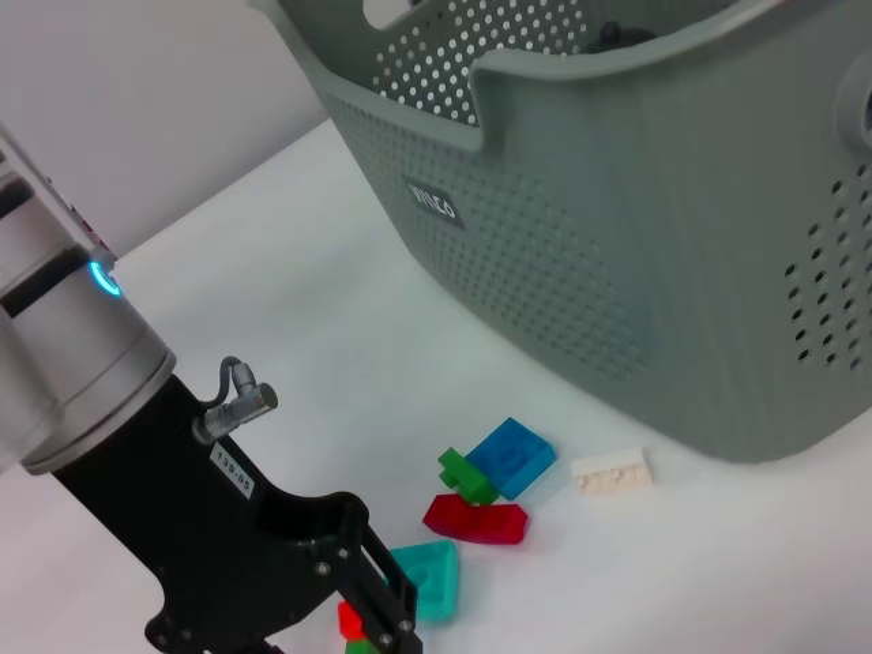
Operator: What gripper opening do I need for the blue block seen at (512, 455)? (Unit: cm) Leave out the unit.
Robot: 2.9
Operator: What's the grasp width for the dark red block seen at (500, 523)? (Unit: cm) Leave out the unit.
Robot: 1.6
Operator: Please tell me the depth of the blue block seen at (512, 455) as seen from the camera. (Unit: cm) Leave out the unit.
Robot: 38.2
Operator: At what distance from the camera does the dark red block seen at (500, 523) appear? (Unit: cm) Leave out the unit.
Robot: 35.7
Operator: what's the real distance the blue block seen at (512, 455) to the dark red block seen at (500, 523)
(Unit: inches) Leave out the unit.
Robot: 1.4
